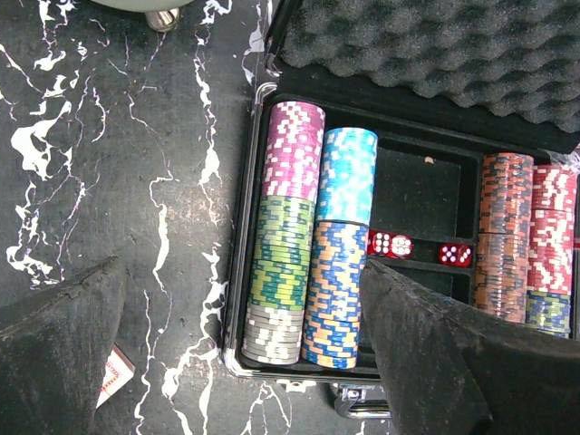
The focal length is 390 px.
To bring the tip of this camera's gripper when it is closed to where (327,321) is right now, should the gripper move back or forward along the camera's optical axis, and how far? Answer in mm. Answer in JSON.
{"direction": "forward", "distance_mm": 122}

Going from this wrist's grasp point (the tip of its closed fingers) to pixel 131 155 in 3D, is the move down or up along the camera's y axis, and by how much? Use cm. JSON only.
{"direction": "up", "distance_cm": 6.5}

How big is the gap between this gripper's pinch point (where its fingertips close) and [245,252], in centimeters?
12.0

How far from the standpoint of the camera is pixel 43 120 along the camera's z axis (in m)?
0.26

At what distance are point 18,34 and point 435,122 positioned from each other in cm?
31.3

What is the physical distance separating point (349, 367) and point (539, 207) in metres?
0.21

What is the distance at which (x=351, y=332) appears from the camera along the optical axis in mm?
271

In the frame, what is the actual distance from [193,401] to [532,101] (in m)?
0.34

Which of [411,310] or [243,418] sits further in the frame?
[243,418]

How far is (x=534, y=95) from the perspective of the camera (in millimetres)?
316

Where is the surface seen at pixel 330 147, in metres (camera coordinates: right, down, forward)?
(0.028, -0.050, 0.287)

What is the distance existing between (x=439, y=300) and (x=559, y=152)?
0.33 m

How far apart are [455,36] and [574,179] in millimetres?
177

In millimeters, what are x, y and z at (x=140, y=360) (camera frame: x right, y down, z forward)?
(-106, 102, 268)

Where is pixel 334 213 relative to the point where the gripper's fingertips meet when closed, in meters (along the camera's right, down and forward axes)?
(0.049, -0.022, 0.131)

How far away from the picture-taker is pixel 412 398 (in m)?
0.11

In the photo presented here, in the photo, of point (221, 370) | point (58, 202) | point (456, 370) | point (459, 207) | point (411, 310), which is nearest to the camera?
point (456, 370)

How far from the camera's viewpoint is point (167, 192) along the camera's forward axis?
0.28 m

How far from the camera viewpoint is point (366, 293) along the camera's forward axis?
14.5 cm

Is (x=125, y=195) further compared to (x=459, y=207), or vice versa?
(x=459, y=207)

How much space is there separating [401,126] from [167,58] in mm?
185

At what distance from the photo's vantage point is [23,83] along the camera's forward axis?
0.26 m

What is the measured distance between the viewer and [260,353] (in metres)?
0.25

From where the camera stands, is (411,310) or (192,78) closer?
(411,310)

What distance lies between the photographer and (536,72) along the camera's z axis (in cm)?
29.7

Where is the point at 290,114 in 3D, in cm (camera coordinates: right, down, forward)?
(0.0, -7.1, 27.2)

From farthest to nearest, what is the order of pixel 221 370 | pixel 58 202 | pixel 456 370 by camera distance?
pixel 221 370, pixel 58 202, pixel 456 370
